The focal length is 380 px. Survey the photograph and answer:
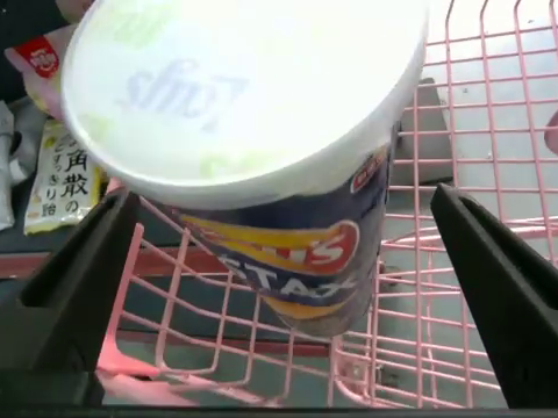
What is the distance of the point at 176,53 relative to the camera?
0.065 meters

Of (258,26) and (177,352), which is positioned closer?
(258,26)

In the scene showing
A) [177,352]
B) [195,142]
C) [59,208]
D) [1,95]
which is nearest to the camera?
[195,142]

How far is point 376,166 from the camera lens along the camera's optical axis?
71 mm

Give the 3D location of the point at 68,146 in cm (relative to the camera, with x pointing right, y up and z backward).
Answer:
(-29.5, 8.7, -51.2)

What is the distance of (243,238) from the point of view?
77 millimetres

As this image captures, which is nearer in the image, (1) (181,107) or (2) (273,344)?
(1) (181,107)

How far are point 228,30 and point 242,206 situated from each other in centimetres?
3.0

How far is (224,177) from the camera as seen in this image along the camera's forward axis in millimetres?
54

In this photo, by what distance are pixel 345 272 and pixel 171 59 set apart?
0.246 ft

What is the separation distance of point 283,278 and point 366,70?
0.213 ft

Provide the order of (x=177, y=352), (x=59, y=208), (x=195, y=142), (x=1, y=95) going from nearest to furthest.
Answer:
(x=195, y=142) < (x=59, y=208) < (x=1, y=95) < (x=177, y=352)

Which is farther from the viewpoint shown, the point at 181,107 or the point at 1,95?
the point at 1,95

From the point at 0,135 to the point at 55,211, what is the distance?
0.606ft

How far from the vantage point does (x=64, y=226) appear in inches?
19.05

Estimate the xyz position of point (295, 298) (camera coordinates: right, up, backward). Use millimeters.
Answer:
(5, -31, -130)

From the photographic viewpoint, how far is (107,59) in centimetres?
6.7

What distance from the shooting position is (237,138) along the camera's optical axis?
56mm

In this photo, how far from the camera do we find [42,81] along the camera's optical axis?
0.349 metres

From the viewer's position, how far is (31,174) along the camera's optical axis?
1.825ft

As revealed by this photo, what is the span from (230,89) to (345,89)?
1.8 cm

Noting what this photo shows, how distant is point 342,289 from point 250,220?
0.072 meters

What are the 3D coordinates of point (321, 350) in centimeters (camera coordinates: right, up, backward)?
(7.7, -26.5, -72.1)
